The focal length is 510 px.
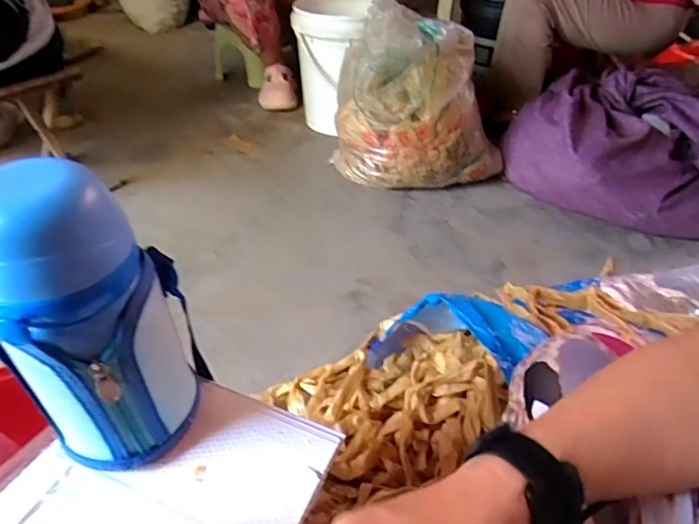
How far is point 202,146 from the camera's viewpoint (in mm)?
1570

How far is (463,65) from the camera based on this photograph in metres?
1.209

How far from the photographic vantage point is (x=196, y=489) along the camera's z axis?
34.7 centimetres

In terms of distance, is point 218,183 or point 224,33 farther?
point 224,33

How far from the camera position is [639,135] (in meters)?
1.207

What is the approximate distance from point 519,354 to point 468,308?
0.088 meters

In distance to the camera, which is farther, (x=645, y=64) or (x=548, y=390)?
(x=645, y=64)

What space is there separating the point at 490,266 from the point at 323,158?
0.609 metres

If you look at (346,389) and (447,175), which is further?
(447,175)

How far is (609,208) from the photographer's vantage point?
1.174 meters

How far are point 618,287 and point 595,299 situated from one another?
0.123 metres

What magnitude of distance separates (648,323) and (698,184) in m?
0.584

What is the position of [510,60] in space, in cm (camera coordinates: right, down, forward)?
(49.4, -61.8, 152.3)

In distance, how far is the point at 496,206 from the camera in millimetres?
1304

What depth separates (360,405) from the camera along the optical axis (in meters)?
0.756

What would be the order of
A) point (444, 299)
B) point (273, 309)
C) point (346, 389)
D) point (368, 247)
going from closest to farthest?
point (444, 299)
point (346, 389)
point (273, 309)
point (368, 247)

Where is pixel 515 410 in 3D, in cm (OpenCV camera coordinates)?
(13.8, 12.3, 41.7)

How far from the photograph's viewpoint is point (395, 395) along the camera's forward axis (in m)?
0.750

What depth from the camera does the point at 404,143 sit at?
3.941 feet

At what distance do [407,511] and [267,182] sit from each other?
115.6 centimetres

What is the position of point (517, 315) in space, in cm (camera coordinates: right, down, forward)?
(22.0, 7.0, 65.9)

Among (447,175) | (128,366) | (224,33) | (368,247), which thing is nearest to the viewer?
(128,366)

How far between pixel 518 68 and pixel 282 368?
1.214m
